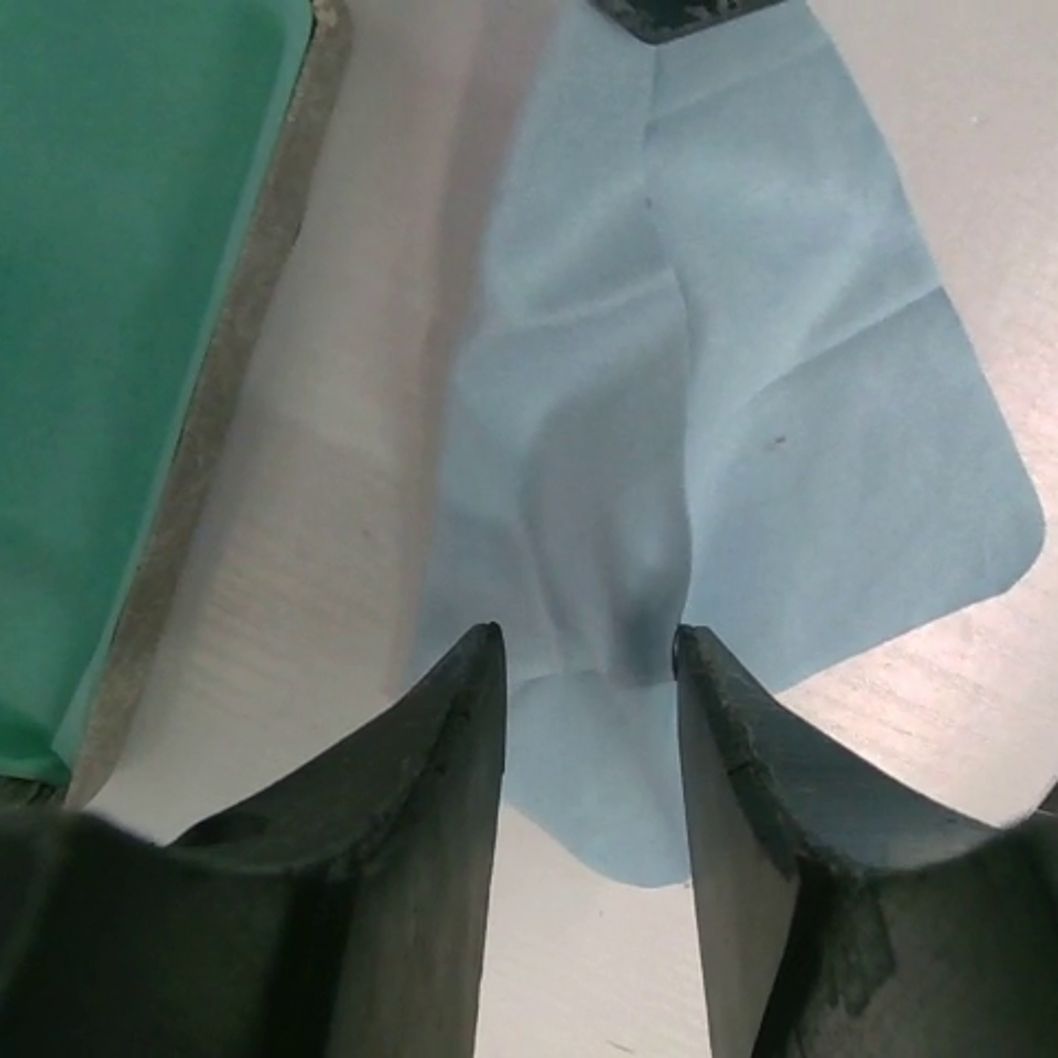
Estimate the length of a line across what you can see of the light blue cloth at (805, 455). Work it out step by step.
True size ~ 9.8 cm
Edge pixels: (451, 406), (1029, 487)
Size in pixels = sqrt((1029 - 451)**2 + (487 - 406)**2) = 584 px
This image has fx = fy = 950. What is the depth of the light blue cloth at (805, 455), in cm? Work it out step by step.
Depth = focal length * true size / size in pixels = 950 * 9.8 / 584 = 15.9 cm
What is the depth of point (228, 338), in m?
0.157
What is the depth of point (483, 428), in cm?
16.3
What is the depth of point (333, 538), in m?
0.175
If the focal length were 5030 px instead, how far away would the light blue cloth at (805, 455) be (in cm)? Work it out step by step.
Depth = focal length * true size / size in pixels = 5030 * 9.8 / 584 = 84.4 cm
